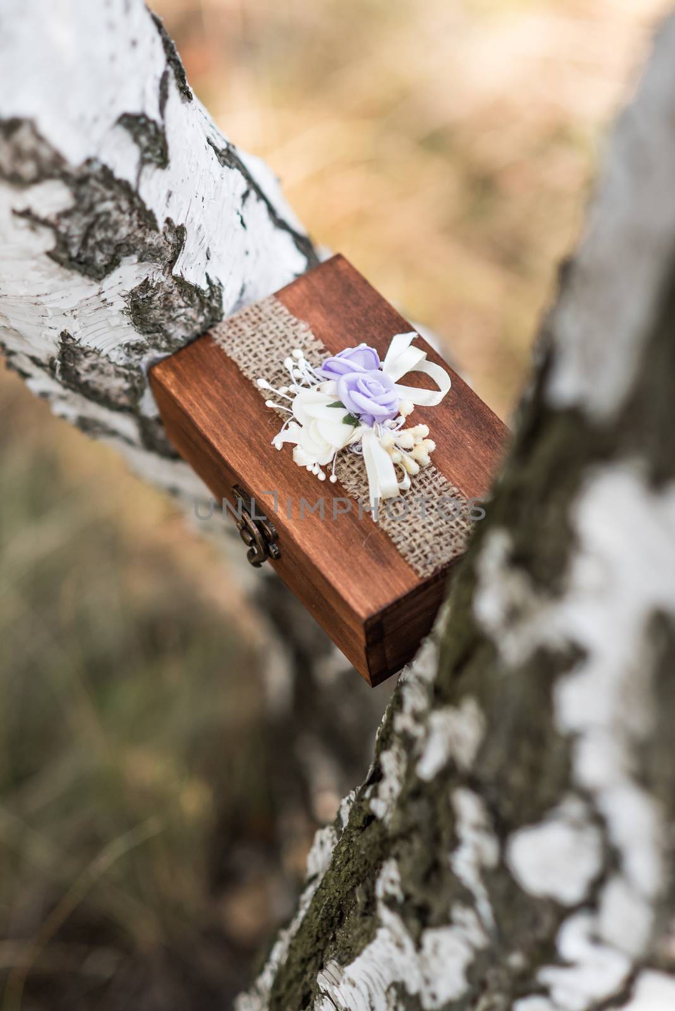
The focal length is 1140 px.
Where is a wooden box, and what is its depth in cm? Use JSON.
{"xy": [344, 541], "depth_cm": 40.1}
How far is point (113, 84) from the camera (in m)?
0.347
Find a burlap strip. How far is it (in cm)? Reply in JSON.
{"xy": [428, 488], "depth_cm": 40.8}
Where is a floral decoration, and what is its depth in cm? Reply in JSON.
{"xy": [359, 412], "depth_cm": 41.0}
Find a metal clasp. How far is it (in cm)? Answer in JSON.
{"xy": [255, 530], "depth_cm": 43.3}
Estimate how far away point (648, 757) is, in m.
0.267
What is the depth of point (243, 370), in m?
0.443
